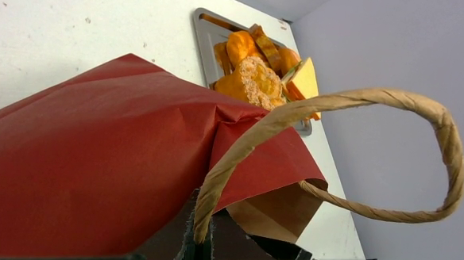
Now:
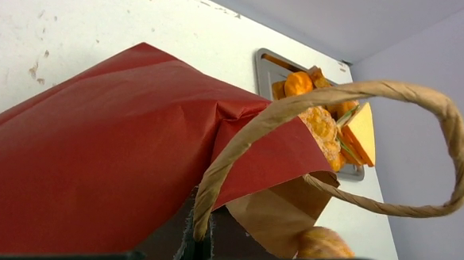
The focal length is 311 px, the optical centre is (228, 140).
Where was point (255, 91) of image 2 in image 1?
[196, 55]
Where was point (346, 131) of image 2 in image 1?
[291, 88]
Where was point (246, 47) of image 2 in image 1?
[182, 7]
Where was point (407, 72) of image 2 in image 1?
[343, 26]
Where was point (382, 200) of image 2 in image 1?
[330, 152]
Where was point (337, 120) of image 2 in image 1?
[282, 77]
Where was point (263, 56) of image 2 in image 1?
[201, 16]
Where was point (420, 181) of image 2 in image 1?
[362, 129]
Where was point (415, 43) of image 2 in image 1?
out of view
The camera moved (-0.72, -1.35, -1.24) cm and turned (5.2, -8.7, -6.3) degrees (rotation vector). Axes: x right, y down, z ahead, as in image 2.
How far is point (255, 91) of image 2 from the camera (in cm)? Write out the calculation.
Match in image 1: (196, 55)
Lens distortion: small
Without the rotation = (196, 55) rotated by (-5.2, 8.7, 6.3) degrees = (251, 84)
Parallax in y = 84 − 91 = -7 px, too small to triangulate
Depth by eye ≈ 60.1 cm
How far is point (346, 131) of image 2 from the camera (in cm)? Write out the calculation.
Match in image 1: (291, 88)
Lens distortion: small
Without the rotation = (291, 88) rotated by (-5.2, 8.7, 6.3) degrees = (345, 125)
Parallax in y = 125 − 131 = -6 px, too small to triangulate
Depth by eye ≈ 61.4 cm
